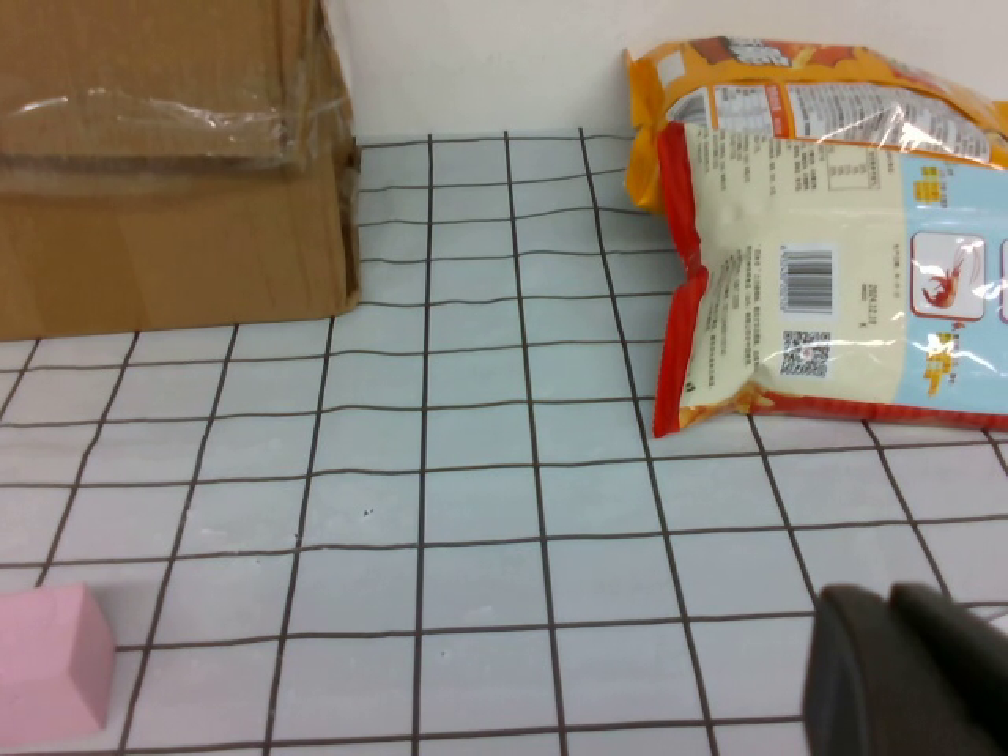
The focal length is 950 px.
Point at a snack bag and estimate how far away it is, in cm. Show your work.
Position in the image: (844, 290)
Edge pixels: (830, 144), (830, 416)
Size in the image = 416 − 144 = 272 px
True size ≈ 12.1 cm
Distance from the camera = focal length × true size ÷ size in the image = 950 × 12.1 ÷ 272 = 42.3 cm
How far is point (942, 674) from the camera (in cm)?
9.2
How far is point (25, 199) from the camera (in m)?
0.42
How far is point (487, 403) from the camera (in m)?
0.44
